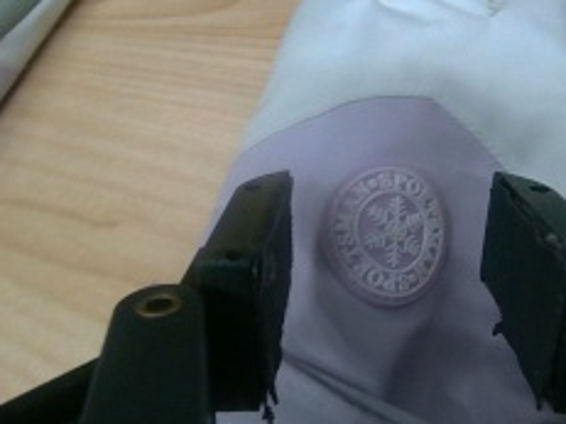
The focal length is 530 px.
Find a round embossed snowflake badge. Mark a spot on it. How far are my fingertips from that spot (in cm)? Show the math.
Where the fingertips would meet: at (379, 224), depth ≈ 11.2 cm
Round embossed snowflake badge: at (388, 234), depth ≈ 9.9 cm
Ahead = object depth - fingertip depth = 9.9 - 11.2 = -1.3 cm
Right of the fingertips ≈ 0.1 cm
Down from the fingertips ≈ 0.1 cm
Distance = sqrt(ahead^2 + right^2 + down^2) = sqrt((-1.3)^2 + 0.1^2 + 0.1^2) = 1.3 cm
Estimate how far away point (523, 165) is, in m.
0.10
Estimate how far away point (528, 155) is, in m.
0.10
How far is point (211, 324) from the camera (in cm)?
7.2
